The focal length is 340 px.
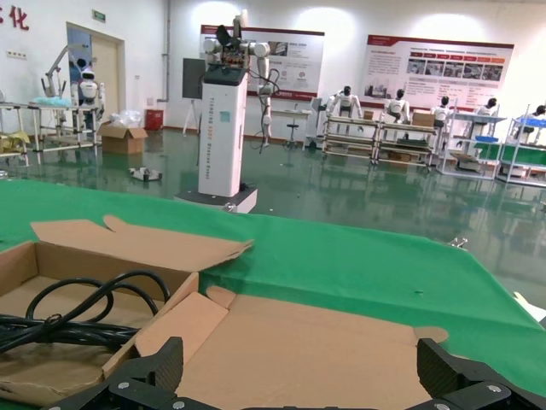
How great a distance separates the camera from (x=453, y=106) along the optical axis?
600.0 cm

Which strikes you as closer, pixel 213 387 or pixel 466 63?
pixel 213 387

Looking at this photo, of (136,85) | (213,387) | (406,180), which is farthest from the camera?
(136,85)

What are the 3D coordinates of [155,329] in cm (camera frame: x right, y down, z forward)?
(-11.3, 11.5, 31.4)

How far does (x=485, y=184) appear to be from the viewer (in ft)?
16.941

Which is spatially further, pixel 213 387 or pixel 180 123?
pixel 180 123

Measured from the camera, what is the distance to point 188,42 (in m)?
6.523

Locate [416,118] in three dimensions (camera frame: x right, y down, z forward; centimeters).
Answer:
(245.6, -153.6, 576.0)

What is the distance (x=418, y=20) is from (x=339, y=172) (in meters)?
3.203

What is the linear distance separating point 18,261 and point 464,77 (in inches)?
273.97

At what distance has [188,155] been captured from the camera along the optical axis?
212.63 inches

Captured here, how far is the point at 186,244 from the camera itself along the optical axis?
603 mm

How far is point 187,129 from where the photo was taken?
6.905 metres

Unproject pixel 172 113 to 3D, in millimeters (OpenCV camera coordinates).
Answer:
(-2130, -1958, 6957)

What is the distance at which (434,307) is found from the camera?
48.3 cm

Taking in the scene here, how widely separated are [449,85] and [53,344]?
22.659ft

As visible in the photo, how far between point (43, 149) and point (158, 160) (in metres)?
1.570

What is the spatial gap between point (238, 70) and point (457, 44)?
5.012 meters

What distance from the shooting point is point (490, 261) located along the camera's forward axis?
2.580 meters

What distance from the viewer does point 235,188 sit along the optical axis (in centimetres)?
278.0

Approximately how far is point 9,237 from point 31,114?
503.2 cm

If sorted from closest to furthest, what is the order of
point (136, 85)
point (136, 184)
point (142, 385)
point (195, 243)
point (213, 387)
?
point (142, 385), point (213, 387), point (195, 243), point (136, 184), point (136, 85)

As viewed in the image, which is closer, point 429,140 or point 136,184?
point 136,184
